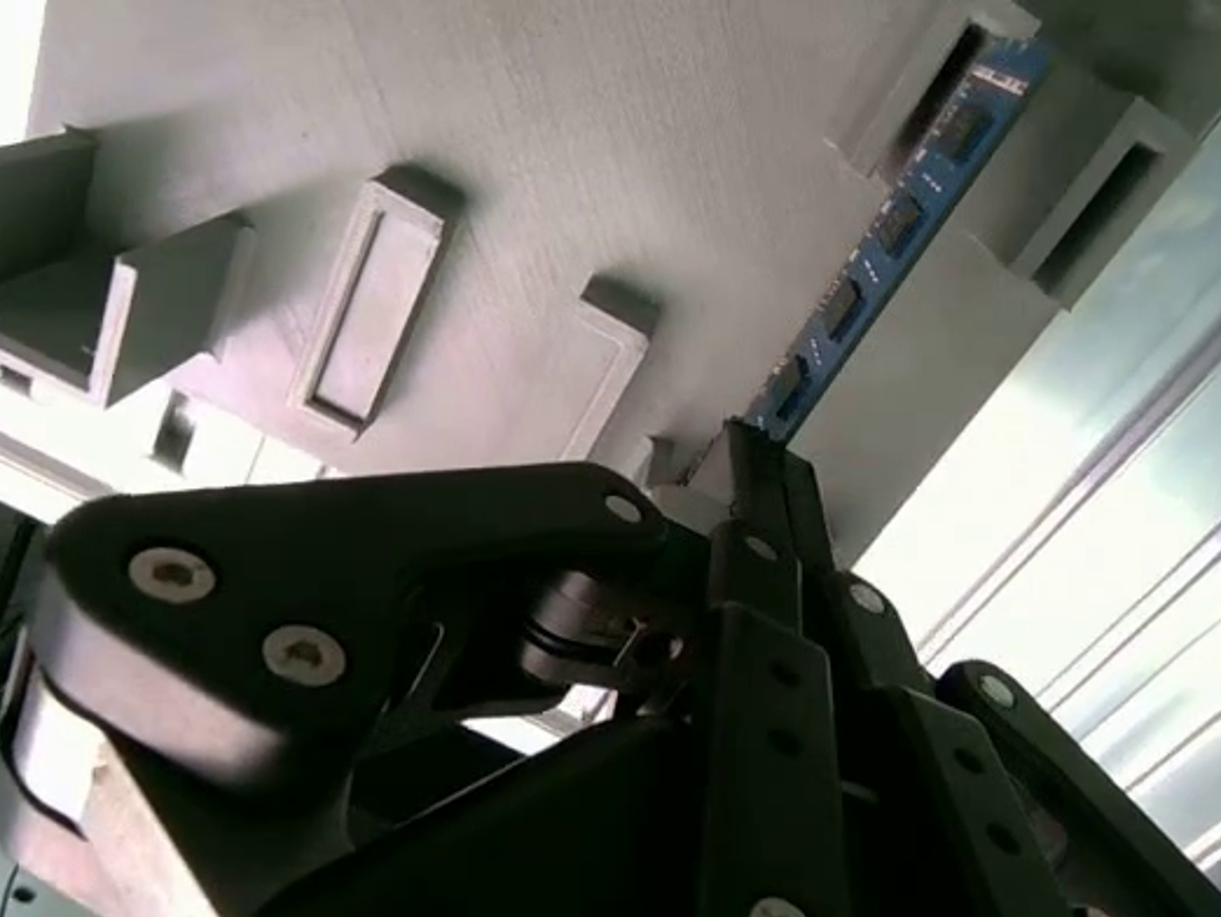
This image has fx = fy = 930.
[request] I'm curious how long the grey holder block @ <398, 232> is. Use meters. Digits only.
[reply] 0.058
